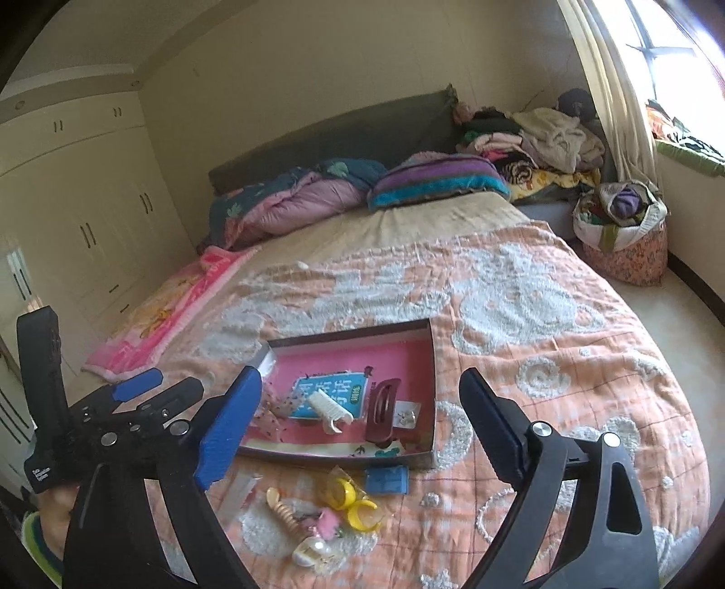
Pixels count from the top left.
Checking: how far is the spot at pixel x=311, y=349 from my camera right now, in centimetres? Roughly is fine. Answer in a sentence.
The camera is separated from the spot at pixel x=311, y=349 by 48 centimetres.

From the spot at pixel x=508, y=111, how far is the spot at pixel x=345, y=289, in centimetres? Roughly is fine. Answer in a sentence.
The estimated distance from the spot at pixel x=345, y=289 to the spot at pixel x=508, y=111 is 204 centimetres.

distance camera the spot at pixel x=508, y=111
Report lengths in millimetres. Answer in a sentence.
The distance from the camera to the spot at pixel x=508, y=111 is 1549 millimetres.

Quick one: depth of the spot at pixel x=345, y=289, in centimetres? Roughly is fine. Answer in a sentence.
The camera sees the spot at pixel x=345, y=289 at a depth of 65 centimetres.

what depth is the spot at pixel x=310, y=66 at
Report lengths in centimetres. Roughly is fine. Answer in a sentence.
The estimated depth of the spot at pixel x=310, y=66 from the camera is 168 centimetres.

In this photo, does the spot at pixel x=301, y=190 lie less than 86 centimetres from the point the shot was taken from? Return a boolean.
False

